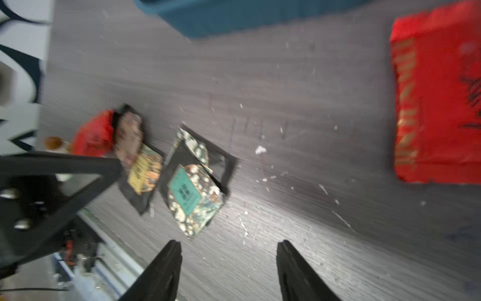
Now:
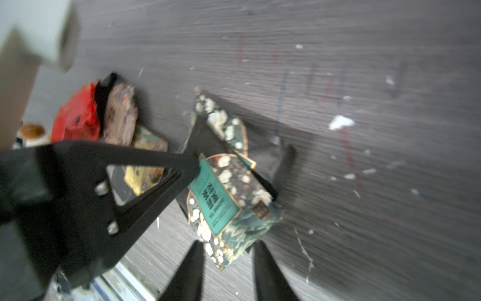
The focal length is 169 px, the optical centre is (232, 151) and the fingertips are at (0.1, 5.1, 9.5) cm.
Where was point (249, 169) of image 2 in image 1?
[209, 174]
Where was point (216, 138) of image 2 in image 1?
[190, 155]
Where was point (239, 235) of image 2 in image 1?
[202, 214]
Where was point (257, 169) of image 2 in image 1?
[213, 174]
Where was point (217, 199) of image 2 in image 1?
[188, 193]
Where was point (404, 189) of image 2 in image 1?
[287, 187]
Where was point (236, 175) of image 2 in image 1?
[201, 177]
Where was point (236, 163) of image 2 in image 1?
[201, 171]
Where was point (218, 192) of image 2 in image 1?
[189, 188]
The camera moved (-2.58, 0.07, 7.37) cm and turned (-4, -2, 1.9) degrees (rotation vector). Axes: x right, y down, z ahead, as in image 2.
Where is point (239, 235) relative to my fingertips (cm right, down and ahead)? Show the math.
Same point in image 1: (202, 214)
Lens distortion: small
With the camera's turn undone = (202, 214) rotated by (4, 2, -1.9) degrees = (211, 201)
Disparity in y = 201 - 235 = -34 px
Pixels from centre = 201 - 151 = 50 px
Depth = (focal length · move down - pixels from centre · move ahead) / disparity = (169 · 0.07 - 50 · 7.37) / (-34) = (11.83 - 368.5) / (-34) = -356.67 / (-34) = 10.5 cm
Right of the camera ≈ 0.4 cm
Down from the camera ≈ 4.9 cm
From the fingertips = (right, down, depth) - fingertips = (0.4, 4.9, 10.5) - (0.1, 5.1, 9.5) = (0.3, -0.2, 1.0) cm
Between the fingers? maybe
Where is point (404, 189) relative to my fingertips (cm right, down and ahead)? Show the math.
Same point in image 1: (287, 187)
Lens distortion: small
With the camera's turn undone = (287, 187) rotated by (4, 2, -1.9) degrees = (294, 173)
Disparity in x = 294 - 404 = -110 px
Pixels from centre = 294 - 232 = 62 px
Depth = (focal length · move right - pixels from centre · move ahead) / disparity = (169 · (-2.58) - 62 · 7.37) / (-110) = (-436.02 - 456.94) / (-110) = -892.96 / (-110) = 8.1 cm
Right of the camera = (x - centre x) · depth / focal length = (404 - 232) · 8.1 / 169 = 8.2 cm
Down from the camera = (y - centre y) · depth / focal length = (189 - 151) · 8.1 / 169 = 1.8 cm
From the fingertips = (right, down, depth) - fingertips = (8.2, 1.8, 8.1) - (0.1, 5.1, 9.5) = (8.1, -3.3, -1.4) cm
Between the fingers? no
